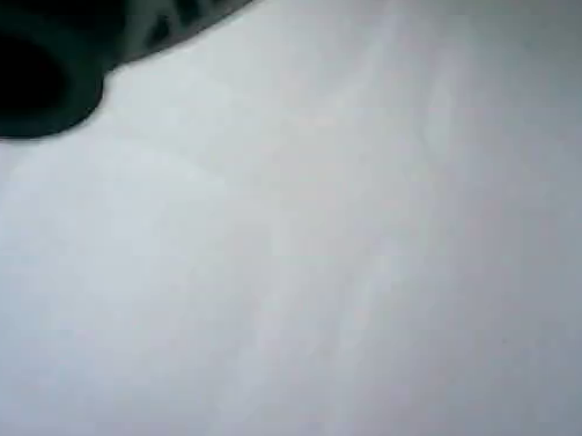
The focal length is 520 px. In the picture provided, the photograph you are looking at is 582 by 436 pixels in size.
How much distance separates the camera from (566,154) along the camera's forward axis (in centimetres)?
23.6

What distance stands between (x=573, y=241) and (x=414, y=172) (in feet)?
0.268

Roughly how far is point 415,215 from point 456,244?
2.4 centimetres

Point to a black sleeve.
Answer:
(2,78)

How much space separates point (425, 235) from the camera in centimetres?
24.2

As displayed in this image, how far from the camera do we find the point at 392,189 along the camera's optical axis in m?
0.236

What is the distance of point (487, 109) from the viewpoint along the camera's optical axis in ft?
0.750

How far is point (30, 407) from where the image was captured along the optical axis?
24.8 centimetres

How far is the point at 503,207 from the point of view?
24.1 centimetres

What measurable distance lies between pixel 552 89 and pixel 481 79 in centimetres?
3.1

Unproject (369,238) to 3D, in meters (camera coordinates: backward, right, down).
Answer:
(-0.241, 0.036, 0.009)

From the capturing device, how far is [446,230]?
24.2 cm

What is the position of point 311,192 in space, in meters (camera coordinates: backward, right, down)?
(-0.234, 0.009, -0.011)

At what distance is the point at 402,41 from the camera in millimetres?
219

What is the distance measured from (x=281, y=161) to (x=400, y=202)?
0.057 metres
